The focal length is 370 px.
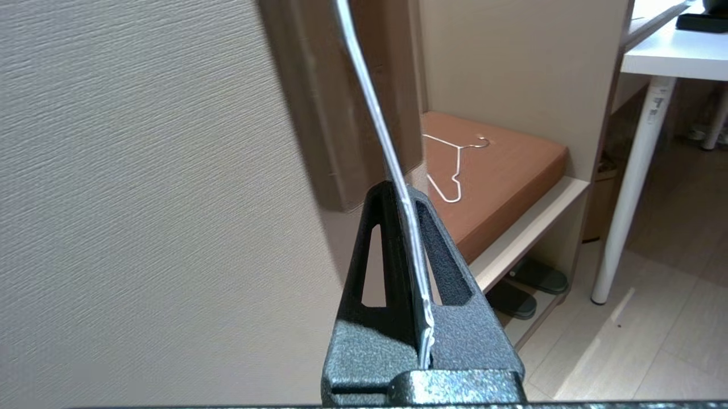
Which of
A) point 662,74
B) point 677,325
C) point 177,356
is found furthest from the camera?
point 677,325

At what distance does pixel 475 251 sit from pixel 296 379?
533 mm

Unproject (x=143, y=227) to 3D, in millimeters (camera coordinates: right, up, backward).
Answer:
(-95, -5, -159)

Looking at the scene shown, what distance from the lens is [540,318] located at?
103.5 centimetres

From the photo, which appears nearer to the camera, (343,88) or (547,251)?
(343,88)

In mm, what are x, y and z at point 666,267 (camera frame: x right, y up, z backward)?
(930, -159, -1134)

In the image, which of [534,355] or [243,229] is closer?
[243,229]

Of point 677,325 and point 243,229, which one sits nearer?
point 243,229

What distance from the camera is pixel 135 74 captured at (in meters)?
0.14

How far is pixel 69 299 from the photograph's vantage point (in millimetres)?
148

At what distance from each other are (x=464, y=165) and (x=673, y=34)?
470 millimetres

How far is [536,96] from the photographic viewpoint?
85.5 cm

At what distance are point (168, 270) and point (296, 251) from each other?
2.84 inches

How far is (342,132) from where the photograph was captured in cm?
19.2

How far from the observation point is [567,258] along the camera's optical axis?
41.25 inches

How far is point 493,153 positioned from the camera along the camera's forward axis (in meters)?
0.88

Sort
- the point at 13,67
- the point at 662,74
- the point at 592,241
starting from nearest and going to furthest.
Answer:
1. the point at 13,67
2. the point at 662,74
3. the point at 592,241

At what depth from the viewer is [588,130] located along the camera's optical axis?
31.93 inches

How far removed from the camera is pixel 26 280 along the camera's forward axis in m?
0.14

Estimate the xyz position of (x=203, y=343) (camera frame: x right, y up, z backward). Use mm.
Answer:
(-87, -69, -199)

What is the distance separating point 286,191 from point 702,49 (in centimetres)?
82.4

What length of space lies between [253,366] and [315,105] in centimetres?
16.1

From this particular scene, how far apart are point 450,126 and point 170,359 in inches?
37.33
